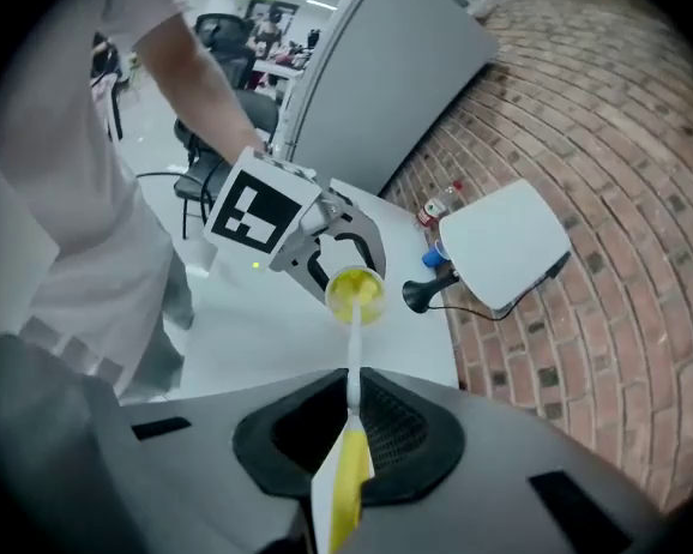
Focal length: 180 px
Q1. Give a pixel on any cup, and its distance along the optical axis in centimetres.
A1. 356,293, 22.2 centimeters

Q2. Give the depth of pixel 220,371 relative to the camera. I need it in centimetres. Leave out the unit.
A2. 23.2

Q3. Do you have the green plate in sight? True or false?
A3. false

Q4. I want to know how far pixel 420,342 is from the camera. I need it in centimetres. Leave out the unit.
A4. 41.0

